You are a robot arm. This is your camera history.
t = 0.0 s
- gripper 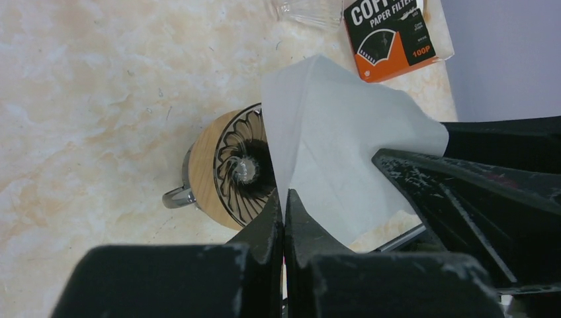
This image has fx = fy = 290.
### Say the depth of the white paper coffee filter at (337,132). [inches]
6.0in.

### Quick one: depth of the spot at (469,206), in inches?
4.8in.

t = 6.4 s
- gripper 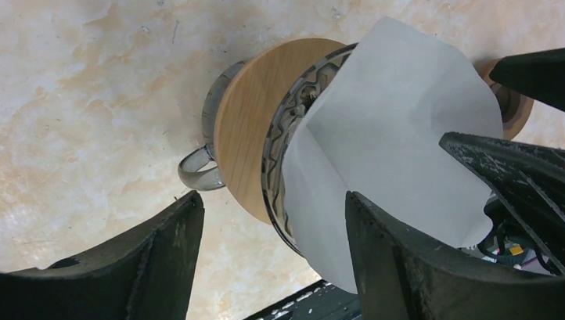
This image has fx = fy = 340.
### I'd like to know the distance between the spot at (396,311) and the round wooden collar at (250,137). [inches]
5.0in.

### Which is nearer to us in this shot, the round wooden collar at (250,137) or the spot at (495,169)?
The spot at (495,169).

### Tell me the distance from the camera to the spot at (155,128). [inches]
10.8in.

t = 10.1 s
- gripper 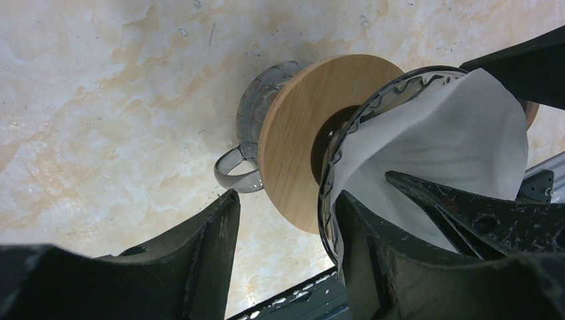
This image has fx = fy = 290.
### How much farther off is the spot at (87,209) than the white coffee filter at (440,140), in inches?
3.5in.

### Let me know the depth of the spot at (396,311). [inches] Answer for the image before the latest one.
3.5in.

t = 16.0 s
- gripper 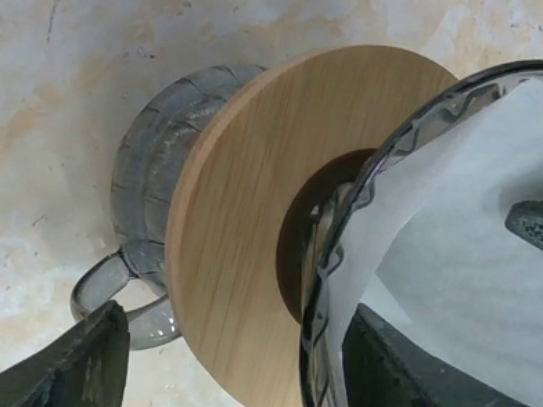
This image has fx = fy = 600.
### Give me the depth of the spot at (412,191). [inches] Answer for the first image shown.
5.6in.

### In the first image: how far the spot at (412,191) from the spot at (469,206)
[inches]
1.0in.

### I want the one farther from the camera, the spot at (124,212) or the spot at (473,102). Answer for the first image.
The spot at (473,102).

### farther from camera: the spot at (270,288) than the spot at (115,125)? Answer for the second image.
Yes.

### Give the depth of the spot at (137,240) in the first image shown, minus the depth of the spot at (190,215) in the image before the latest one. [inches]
2.1in.

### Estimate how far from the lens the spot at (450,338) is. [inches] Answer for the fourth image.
6.2in.

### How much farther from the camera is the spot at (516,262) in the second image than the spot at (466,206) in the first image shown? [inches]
15.3in.

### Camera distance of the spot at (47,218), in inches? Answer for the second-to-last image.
9.0in.

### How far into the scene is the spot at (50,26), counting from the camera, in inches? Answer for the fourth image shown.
9.1in.

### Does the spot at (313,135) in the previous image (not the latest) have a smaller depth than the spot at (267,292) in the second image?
Yes.

